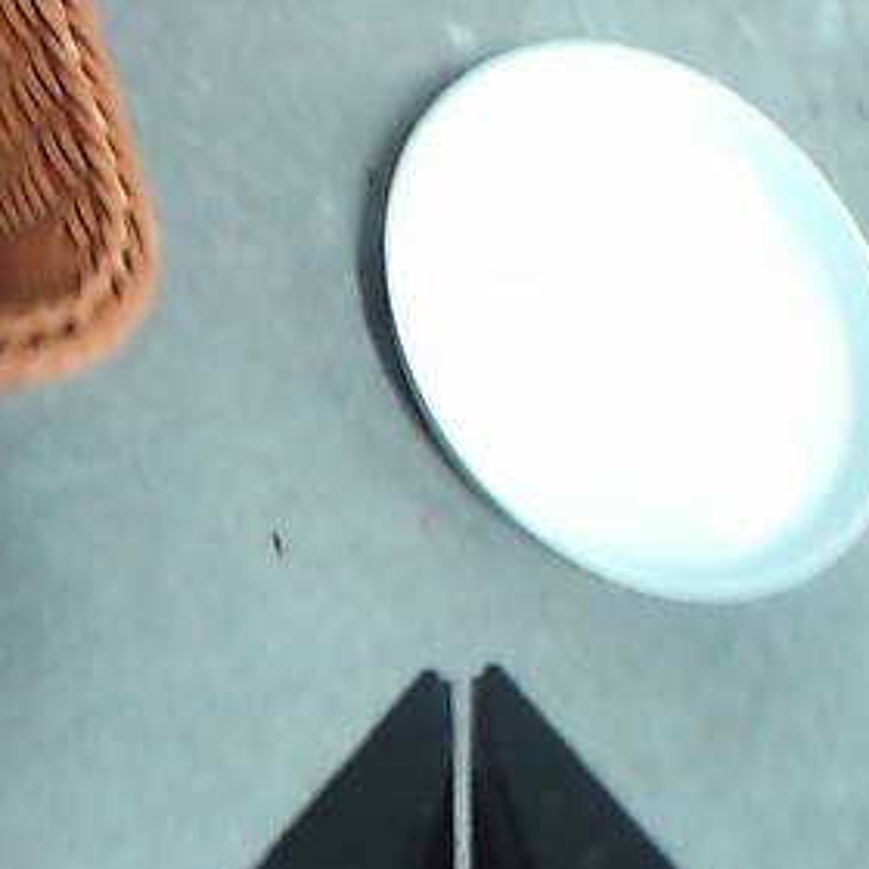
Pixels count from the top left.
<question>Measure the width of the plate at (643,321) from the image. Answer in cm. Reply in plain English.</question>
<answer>Side to side, the width of the plate at (643,321) is about 19.1 centimeters.</answer>
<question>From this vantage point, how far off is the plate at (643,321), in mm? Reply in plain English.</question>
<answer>Along the camera's viewing axis, the plate at (643,321) is 454 millimeters out.</answer>
